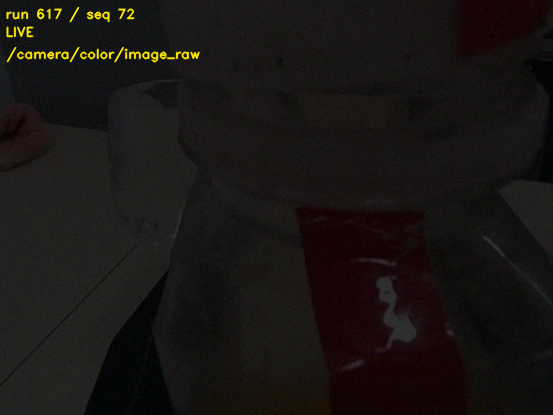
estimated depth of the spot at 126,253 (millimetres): 393
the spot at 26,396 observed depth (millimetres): 275
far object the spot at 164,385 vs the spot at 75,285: spot at 75,285
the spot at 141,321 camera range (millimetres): 71
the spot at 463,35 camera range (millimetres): 60
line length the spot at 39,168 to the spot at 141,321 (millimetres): 537
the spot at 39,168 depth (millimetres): 547
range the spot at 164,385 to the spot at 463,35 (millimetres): 58
